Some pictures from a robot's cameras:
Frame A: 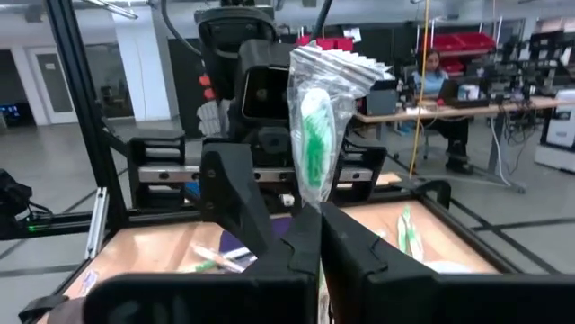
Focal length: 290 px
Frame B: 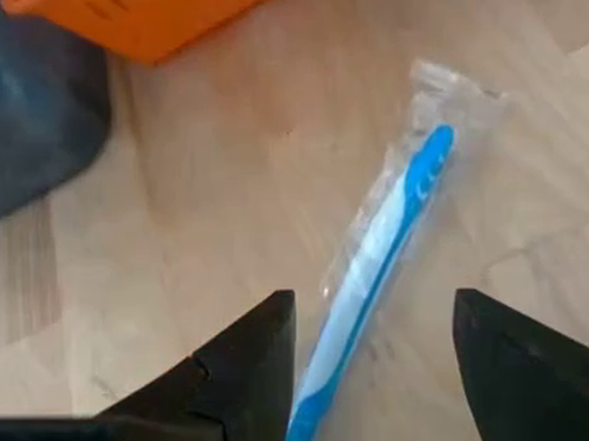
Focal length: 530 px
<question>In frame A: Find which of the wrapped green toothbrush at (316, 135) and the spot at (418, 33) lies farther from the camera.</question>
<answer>the spot at (418, 33)</answer>
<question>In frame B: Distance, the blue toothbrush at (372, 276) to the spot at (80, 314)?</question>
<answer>0.11 m</answer>
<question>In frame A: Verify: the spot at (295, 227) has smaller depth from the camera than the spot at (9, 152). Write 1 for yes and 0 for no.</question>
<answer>1</answer>
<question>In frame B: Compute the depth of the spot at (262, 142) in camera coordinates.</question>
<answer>0.18 m</answer>
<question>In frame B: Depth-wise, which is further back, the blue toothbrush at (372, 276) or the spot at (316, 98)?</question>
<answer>the spot at (316, 98)</answer>
